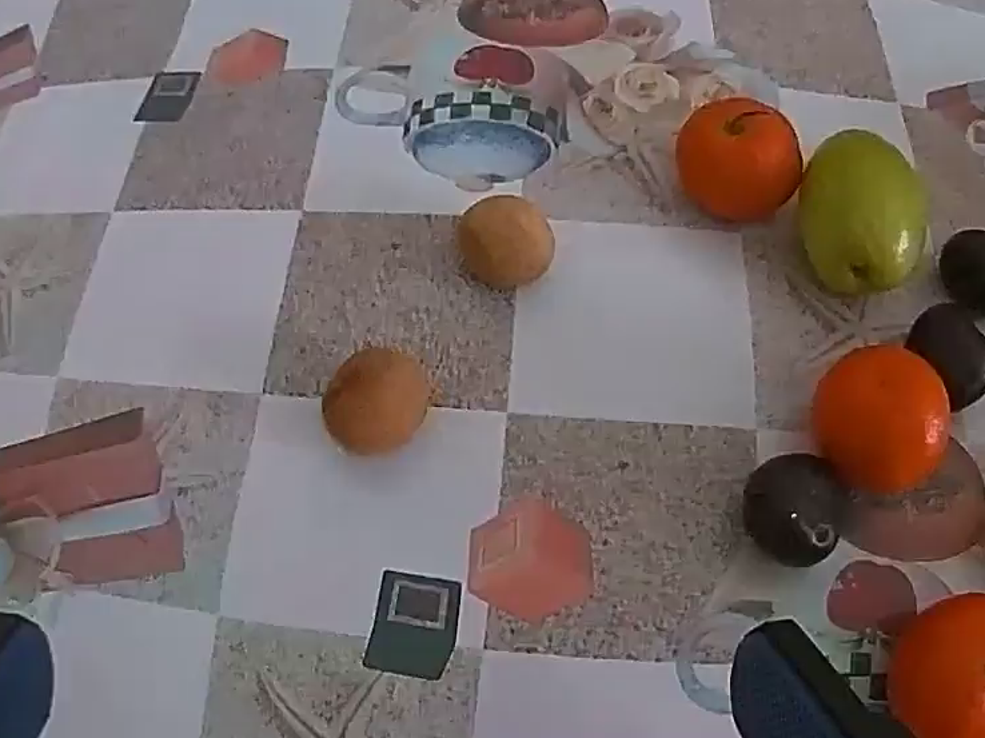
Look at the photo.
Q1. To decrease the gap between the dark fruit located at (796,503) and the brown fruit located at (381,389) by moving only the dark fruit located at (796,503), do I sweep it left or right in the image?
A1. left

Q2. After rotating the photo 90 degrees counterclockwise, is the brown fruit located at (381,389) higher or lower than the dark fruit located at (796,503)?
A2. lower

